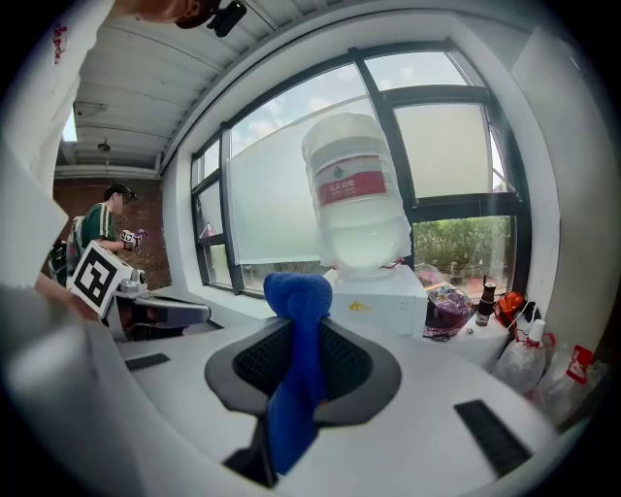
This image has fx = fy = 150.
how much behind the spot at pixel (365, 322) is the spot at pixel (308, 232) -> About 87.4 centimetres.
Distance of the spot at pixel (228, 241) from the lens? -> About 156.3 centimetres.
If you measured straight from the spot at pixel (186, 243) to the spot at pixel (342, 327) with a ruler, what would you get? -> About 260.1 centimetres.
